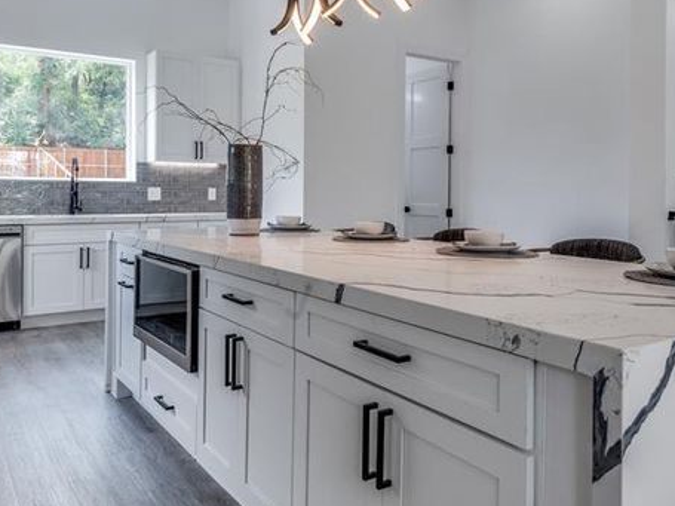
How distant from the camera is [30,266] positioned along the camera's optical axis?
16.2ft

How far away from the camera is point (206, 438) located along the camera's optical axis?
2378 mm

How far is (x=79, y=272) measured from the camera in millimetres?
5142

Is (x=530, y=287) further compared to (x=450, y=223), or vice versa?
(x=450, y=223)

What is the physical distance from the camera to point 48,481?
253 cm

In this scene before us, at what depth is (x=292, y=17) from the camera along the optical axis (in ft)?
10.2

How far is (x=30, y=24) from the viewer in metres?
5.25

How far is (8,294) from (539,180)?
420cm

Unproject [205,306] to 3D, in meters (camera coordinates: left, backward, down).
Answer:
(0.46, -2.29, 0.18)

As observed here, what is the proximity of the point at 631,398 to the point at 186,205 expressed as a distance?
557 centimetres

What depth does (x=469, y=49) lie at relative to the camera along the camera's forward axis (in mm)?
5785

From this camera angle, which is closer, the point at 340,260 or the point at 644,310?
the point at 644,310

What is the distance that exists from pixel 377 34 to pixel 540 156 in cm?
169

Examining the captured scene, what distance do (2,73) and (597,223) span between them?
4900 mm

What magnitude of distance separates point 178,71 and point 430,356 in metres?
4.99

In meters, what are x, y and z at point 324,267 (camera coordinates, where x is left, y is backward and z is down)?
(0.04, -1.83, 0.04)

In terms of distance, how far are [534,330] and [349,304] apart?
56cm

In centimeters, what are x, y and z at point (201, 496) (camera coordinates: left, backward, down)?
(49, -241, 87)

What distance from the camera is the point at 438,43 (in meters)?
5.62

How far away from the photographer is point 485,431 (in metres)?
1.15

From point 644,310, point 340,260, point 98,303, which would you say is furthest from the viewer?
point 98,303

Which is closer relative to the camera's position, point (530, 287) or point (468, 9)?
point (530, 287)

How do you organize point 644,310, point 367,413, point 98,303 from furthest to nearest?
point 98,303, point 367,413, point 644,310
